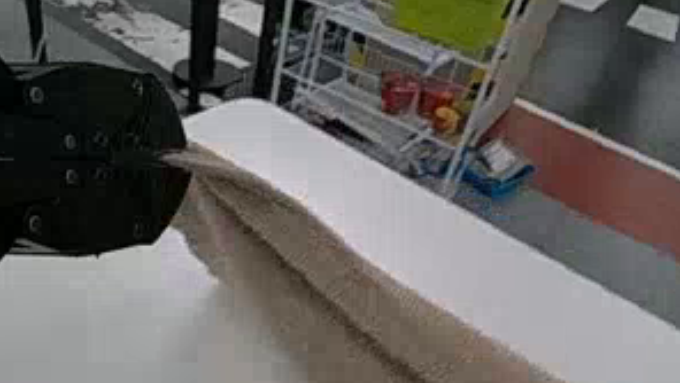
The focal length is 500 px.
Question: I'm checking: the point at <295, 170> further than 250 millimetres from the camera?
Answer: yes

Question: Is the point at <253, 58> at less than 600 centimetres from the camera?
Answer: yes

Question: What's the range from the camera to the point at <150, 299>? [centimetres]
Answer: Looks like 37 centimetres.

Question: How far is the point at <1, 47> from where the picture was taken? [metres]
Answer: It's 2.18 metres away.

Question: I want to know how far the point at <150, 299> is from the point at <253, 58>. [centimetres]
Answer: Roughly 245 centimetres.

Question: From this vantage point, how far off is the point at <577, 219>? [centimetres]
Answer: Roughly 207 centimetres.

